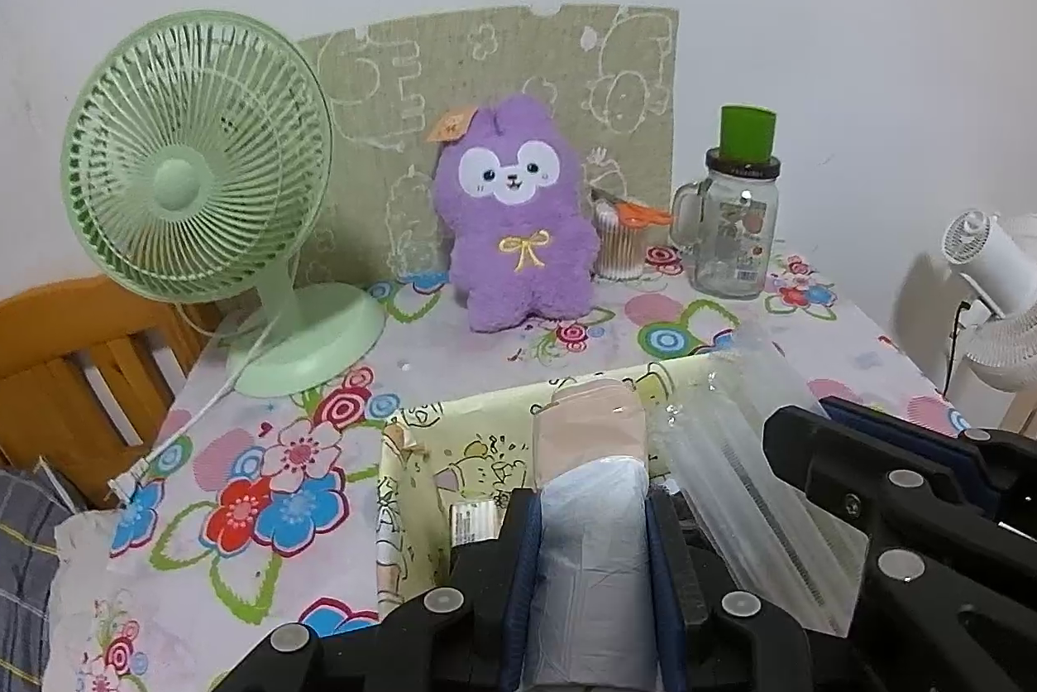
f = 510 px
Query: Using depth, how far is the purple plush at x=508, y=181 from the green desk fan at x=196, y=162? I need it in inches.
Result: Approx. 10.3 inches.
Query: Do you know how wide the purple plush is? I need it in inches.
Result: Approx. 4.7 inches.
